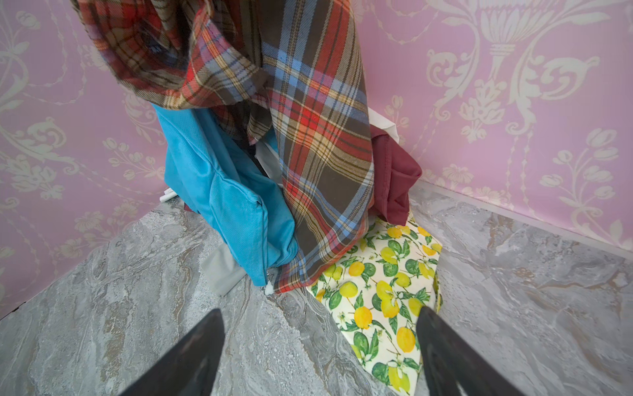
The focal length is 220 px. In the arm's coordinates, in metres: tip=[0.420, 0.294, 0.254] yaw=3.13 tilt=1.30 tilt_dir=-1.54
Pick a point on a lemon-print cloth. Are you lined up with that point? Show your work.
Lemon-print cloth: pixel (380, 284)
Spot straight below the gripper: below the image
Gap right in the image ≈ 0.057 m
Gap up in the image ≈ 0.102 m
Image right, in the arm's axes = (cos(yaw), sin(yaw)) = (cos(3.13), sin(3.13)) = (-1.000, 0.012)
Image up, in the arm's axes = (-sin(yaw), cos(yaw)) = (-0.012, -1.000)
Move = gap right × image right + gap up × image up = 0.057 × (-1.000, 0.012) + 0.102 × (-0.012, -1.000) = (-0.058, -0.101) m
Goal = tip + move = (0.420, 0.294) + (-0.058, -0.101) = (0.362, 0.193) m
Distance to move = √((-0.058)² + (-0.101)²) = 0.116 m
Lined up (within 0.02 m)? 0.116 ≥ 0.02, so no
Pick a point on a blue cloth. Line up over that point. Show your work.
Blue cloth: pixel (223, 191)
Spot straight below the gripper: below the image
Gap right in the image ≈ -0.103 m
Gap up in the image ≈ 0.134 m
Image right, in the arm's axes = (cos(yaw), sin(yaw)) = (cos(3.13), sin(3.13)) = (-1.000, 0.012)
Image up, in the arm's axes = (-sin(yaw), cos(yaw)) = (-0.012, -1.000)
Move = gap right × image right + gap up × image up = -0.103 × (-1.000, 0.012) + 0.134 × (-0.012, -1.000) = (0.101, -0.135) m
Goal = tip + move = (0.420, 0.294) + (0.101, -0.135) = (0.521, 0.159) m
Distance to move = √(0.101² + (-0.135)²) = 0.169 m
Already lined up (within 0.02 m)? 0.169 ≥ 0.02, so no
